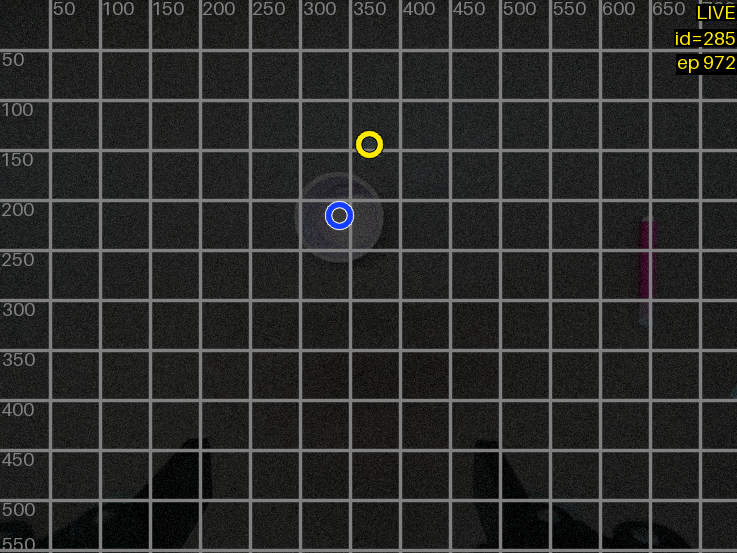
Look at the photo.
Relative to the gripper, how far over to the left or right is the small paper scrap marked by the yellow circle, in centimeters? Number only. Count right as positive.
0.7
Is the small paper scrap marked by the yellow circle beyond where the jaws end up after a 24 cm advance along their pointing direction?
yep
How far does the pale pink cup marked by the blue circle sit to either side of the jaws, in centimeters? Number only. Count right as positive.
-3.0
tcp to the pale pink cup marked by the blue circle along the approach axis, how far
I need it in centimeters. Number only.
38.0
